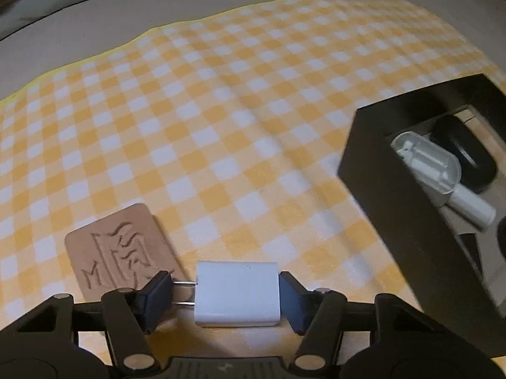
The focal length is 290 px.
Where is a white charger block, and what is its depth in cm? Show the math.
Position in the image: (235, 293)
Opposite edges: (237, 326), (238, 262)
Size in the image = √((238 − 237)² + (326 − 262)²) = 64 px
Actual size ≈ 3.6 cm
Depth = focal length × actual size / size in the image = 290 × 3.6 / 64 = 16.3 cm
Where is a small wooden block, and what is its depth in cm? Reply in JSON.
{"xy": [120, 250], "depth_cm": 17.7}
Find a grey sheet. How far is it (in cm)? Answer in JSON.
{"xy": [86, 29], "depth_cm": 39.1}
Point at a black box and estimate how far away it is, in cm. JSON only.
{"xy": [411, 227], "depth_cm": 15.0}
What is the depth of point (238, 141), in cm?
23.9
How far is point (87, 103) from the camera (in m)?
0.277
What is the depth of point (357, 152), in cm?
17.8
